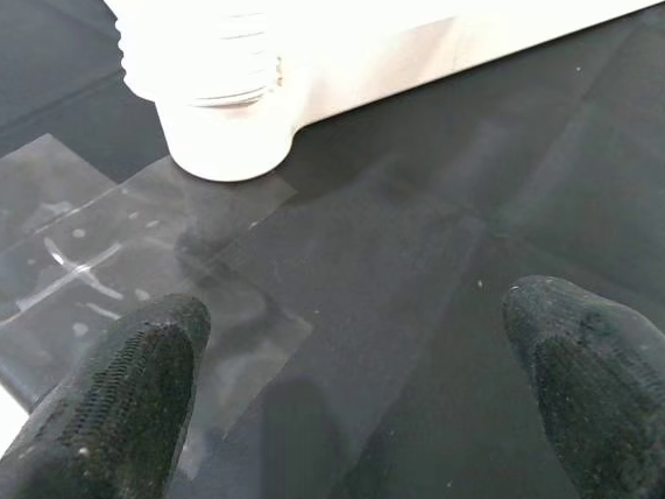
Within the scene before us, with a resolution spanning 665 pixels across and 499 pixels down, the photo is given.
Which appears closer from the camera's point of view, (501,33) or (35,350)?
(35,350)

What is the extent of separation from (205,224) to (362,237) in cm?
6.7

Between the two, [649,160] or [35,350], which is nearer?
[35,350]

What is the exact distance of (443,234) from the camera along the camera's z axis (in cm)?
20.3

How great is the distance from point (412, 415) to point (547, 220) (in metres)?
0.112

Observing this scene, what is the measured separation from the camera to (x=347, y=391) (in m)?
0.160

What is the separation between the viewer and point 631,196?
0.741ft

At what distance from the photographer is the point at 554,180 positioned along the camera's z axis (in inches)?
8.99

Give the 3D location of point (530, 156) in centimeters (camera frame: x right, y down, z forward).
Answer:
(9.8, -4.6, 23.7)

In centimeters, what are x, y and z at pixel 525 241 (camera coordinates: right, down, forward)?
(8.3, -0.3, 20.5)

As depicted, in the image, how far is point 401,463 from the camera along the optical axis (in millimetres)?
148

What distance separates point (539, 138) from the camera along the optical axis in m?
0.246

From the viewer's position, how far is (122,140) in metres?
0.227

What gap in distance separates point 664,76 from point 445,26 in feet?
0.495

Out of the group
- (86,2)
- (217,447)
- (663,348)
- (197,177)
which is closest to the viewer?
(663,348)

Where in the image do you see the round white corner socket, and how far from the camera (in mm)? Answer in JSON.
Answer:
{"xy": [230, 150], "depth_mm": 202}

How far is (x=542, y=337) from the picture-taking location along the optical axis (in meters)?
0.085

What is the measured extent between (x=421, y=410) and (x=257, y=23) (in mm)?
136
